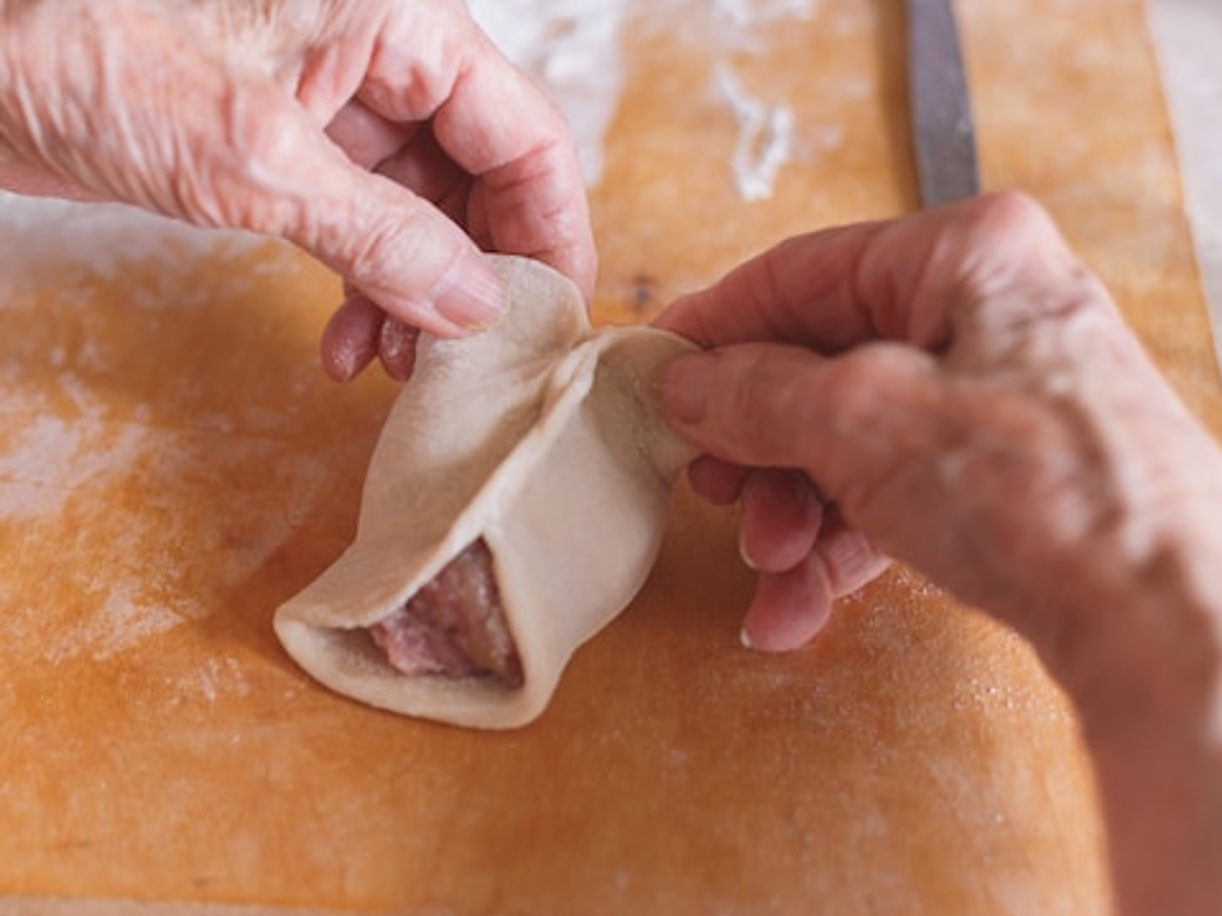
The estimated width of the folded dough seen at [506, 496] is 63 millimeters.
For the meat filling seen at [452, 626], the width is 26 millimeters.
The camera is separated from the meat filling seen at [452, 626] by 536 millimeters.
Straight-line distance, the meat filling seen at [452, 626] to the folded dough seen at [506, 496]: 30 millimeters.
